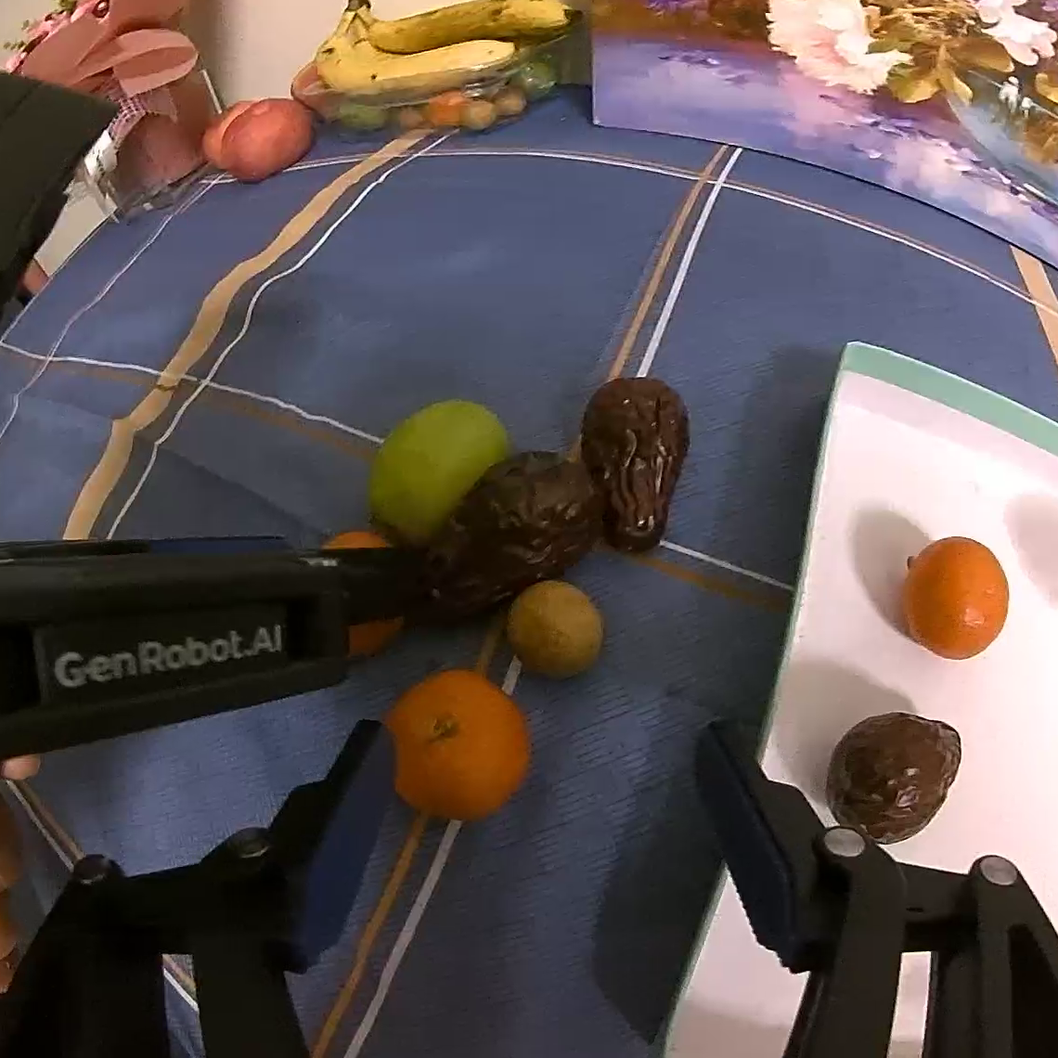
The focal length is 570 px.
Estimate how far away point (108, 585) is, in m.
0.06
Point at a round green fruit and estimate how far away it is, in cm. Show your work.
Pixel: (432, 458)
Endpoints: (376, 521), (483, 406)
Apparent span = √((483 − 376)² + (521 − 406)²) = 157 px
Actual span ≈ 4.8 cm
Distance = focal length × actual span / apparent span = 570 × 4.8 / 157 = 17.4 cm
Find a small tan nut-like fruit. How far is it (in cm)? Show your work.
Pixel: (555, 631)
Endpoints: (527, 588), (581, 670)
Apparent span = √((581 − 527)² + (670 − 588)²) = 98 px
Actual span ≈ 2.6 cm
Distance = focal length × actual span / apparent span = 570 × 2.6 / 98 = 15.1 cm
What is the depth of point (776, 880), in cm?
6.9
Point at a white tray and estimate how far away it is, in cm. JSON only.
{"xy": [901, 433], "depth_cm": 17.7}
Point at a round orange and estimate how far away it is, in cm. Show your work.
Pixel: (458, 731)
Endpoints: (446, 671), (472, 818)
Apparent span = √((472 − 446)² + (818 − 671)²) = 149 px
Actual span ≈ 3.8 cm
Distance = focal length × actual span / apparent span = 570 × 3.8 / 149 = 14.5 cm
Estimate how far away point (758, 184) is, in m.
0.25
